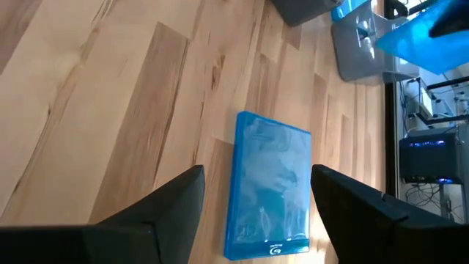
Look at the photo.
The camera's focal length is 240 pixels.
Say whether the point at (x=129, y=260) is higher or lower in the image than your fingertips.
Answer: The point at (x=129, y=260) is lower in the image.
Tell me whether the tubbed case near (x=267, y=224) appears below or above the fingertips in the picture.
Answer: The tubbed case near (x=267, y=224) appears below the fingertips in the picture.
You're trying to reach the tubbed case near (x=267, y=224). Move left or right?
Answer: To line up with the tubbed case, the gripper must shift right.
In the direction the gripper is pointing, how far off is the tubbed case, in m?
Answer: Measured along the approach axis, the fingertips are short of the tubbed case by 0.138 metres.
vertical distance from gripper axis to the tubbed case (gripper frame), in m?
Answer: In the gripper frame, the vertical correction needed to align with the tubbed case is 0.154 metres down.
